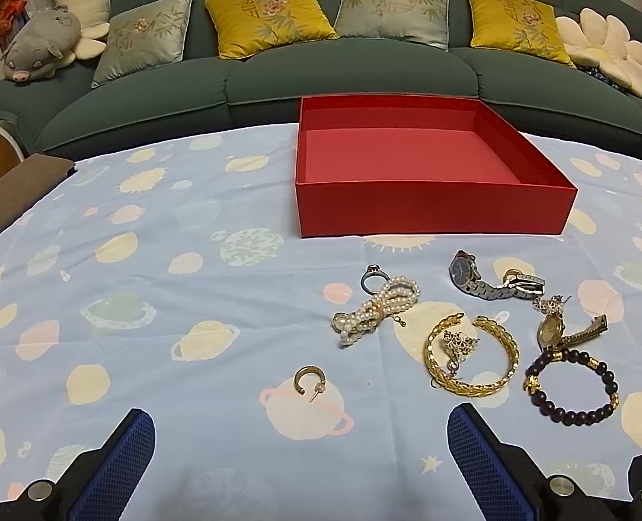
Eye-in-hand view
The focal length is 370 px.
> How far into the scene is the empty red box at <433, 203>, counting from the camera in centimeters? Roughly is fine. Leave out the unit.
27
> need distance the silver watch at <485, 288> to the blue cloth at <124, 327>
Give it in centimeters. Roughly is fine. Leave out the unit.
25
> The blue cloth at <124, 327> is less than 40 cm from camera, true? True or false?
true
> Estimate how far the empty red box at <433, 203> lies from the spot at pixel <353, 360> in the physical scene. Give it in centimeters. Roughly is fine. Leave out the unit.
14
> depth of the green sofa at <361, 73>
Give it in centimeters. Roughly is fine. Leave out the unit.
90
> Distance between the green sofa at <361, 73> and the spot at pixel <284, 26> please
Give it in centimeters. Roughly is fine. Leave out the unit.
45
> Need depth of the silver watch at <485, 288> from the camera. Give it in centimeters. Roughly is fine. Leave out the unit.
23
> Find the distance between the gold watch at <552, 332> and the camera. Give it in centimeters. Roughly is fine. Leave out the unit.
20
